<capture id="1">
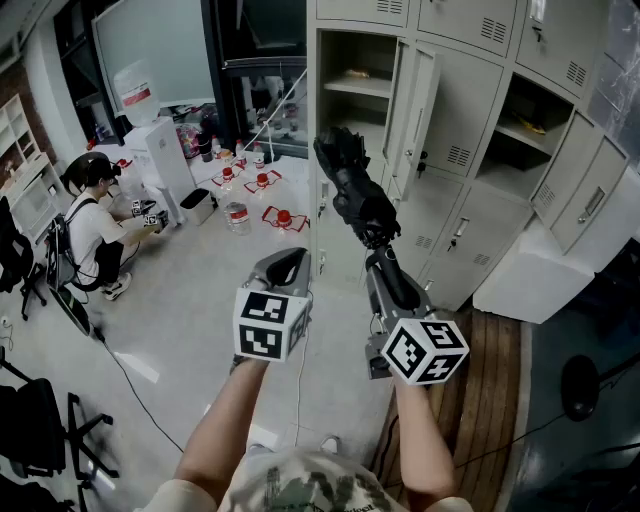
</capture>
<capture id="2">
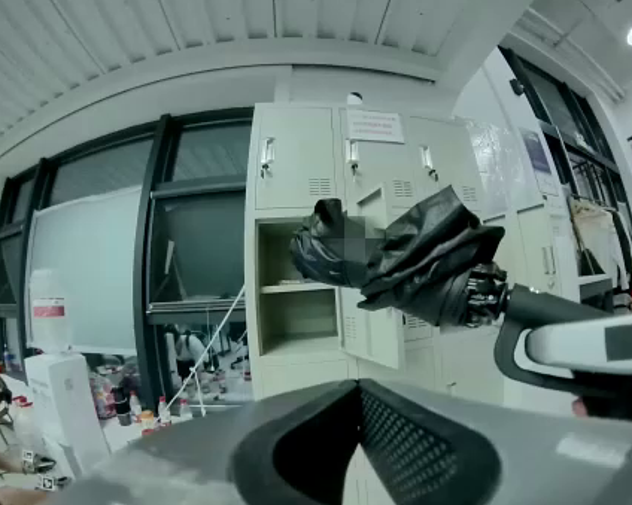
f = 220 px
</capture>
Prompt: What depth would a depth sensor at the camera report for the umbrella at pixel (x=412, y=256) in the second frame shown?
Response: 15.9 cm

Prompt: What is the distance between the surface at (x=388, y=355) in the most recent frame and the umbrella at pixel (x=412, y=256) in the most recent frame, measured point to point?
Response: 36.7 cm

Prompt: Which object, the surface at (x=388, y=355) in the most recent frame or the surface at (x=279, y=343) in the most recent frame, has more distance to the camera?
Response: the surface at (x=279, y=343) in the most recent frame

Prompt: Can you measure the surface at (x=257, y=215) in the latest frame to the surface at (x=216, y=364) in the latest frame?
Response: 146.8 cm

